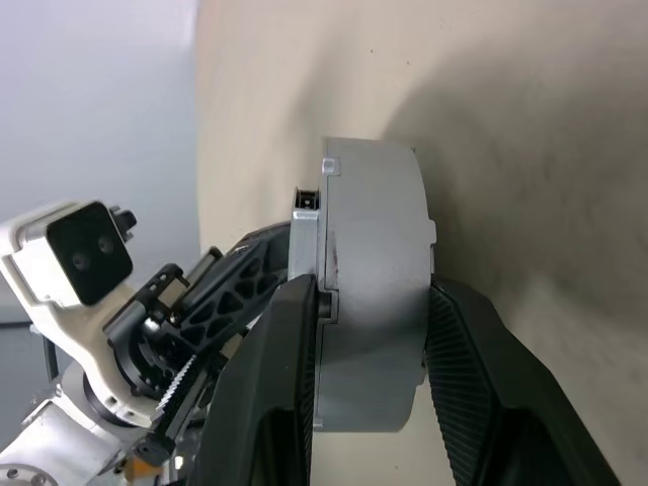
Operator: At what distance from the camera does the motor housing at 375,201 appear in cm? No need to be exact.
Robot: 10
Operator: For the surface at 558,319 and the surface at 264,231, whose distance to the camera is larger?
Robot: surface at 264,231
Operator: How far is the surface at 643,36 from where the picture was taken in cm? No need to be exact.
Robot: 8
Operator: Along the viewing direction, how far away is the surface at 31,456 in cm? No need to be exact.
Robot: 20
